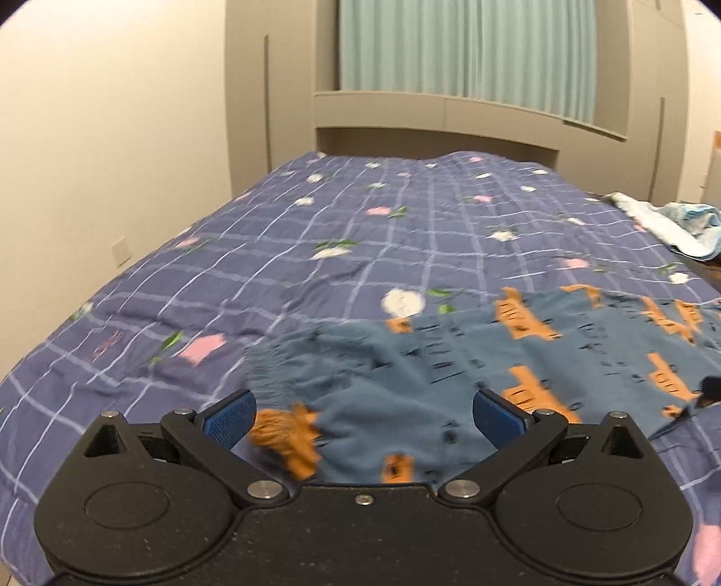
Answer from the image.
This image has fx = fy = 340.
is point (563,76) nearer to camera compared to point (449,352)

no

is point (138,127) nearer to camera compared to point (312,279)

no

is point (273,96) nearer to camera compared to point (381,424)

no

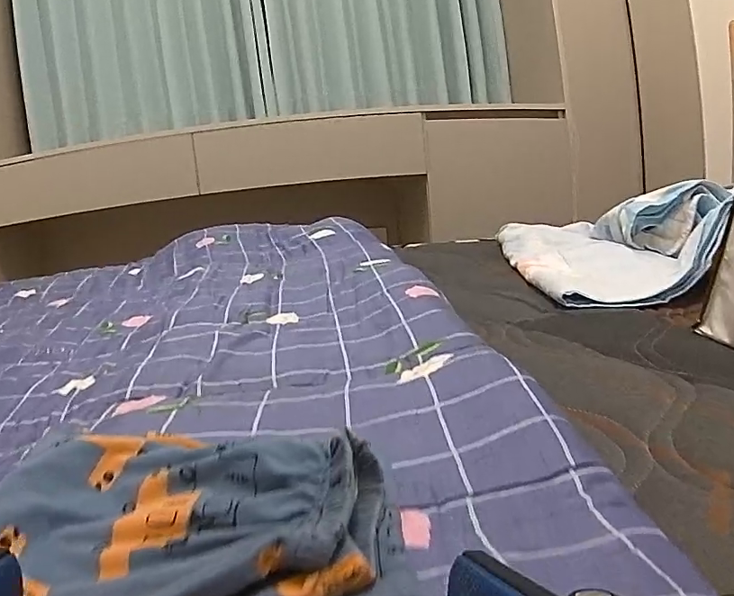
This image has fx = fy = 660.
is point (567,163) nearer to camera compared to point (234,591)

no

is point (396,121) nearer to camera compared to point (569,315)

no

is point (393,197) nearer to camera compared to point (281,257)

no

